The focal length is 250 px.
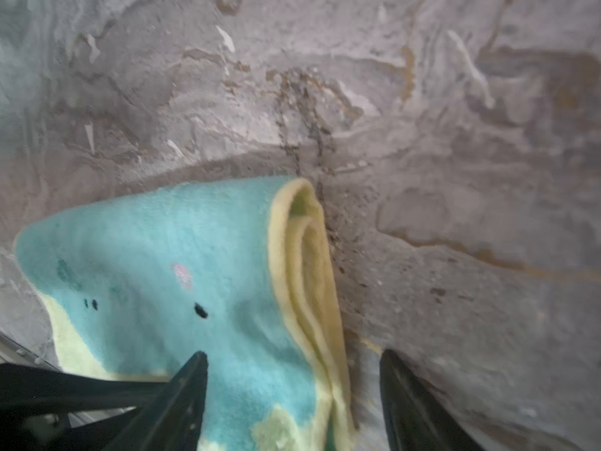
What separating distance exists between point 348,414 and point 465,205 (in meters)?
0.087

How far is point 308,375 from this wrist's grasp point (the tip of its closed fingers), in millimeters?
8

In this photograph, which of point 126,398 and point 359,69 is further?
point 126,398

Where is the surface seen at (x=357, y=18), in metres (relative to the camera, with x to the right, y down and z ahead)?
(0.018, -0.061, 0.079)

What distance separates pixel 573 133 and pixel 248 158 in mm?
101

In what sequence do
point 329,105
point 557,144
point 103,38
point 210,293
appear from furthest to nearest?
point 103,38 > point 210,293 > point 329,105 > point 557,144

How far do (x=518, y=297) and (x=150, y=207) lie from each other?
14.4cm

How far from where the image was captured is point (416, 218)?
8.3 centimetres

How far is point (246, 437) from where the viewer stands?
0.121m

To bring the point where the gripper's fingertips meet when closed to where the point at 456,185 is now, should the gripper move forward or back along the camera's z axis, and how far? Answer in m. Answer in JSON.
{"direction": "back", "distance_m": 0.019}

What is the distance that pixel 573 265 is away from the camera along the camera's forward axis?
6.8cm

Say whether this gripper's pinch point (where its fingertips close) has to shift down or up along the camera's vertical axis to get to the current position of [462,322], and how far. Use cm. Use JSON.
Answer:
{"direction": "up", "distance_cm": 2.0}

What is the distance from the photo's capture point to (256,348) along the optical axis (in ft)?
0.349

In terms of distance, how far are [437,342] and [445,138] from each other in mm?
63

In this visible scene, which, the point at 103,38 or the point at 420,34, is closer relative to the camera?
the point at 420,34

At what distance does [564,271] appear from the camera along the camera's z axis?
0.227 feet

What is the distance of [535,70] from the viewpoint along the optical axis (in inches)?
2.51

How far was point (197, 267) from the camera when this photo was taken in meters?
0.110

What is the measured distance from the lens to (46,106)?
18.1cm

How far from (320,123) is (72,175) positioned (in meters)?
0.200

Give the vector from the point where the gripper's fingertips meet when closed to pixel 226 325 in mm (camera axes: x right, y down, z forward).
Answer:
(-30, -7, 18)

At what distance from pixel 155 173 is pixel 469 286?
0.500 ft

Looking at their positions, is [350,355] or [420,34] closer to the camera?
[420,34]

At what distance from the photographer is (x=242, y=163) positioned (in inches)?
4.33

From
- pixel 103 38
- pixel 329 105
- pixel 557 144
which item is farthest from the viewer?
pixel 103 38

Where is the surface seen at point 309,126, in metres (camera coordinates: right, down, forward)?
(0.003, -0.035, 0.093)

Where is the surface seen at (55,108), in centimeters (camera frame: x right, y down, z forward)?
(-17.7, -7.9, 17.5)
